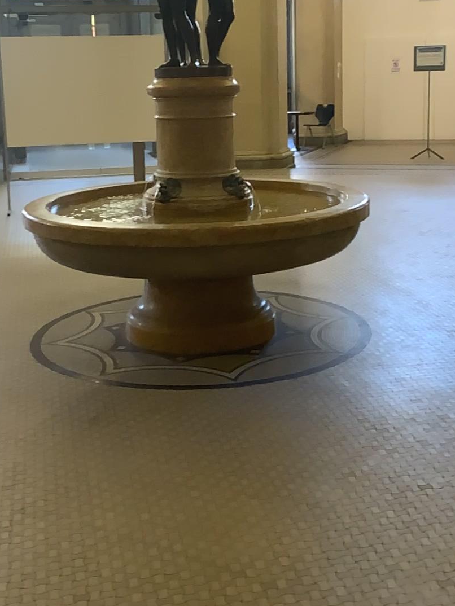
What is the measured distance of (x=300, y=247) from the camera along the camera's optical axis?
14.8 ft

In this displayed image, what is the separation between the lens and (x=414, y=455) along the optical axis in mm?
3621

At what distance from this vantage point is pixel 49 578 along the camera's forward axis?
2.85 metres

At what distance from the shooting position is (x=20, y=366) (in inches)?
186

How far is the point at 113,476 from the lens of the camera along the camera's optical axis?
3.50 meters

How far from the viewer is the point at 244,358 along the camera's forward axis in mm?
4809

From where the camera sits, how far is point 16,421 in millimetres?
4025

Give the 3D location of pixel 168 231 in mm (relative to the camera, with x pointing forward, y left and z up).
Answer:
(4355, 287, 350)

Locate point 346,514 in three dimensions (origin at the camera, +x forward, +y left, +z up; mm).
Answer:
(3183, -408, -720)

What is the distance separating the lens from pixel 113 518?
3192 mm

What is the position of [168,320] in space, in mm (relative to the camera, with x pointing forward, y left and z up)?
(4943, 322, -89)

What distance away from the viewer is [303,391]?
14.2 ft
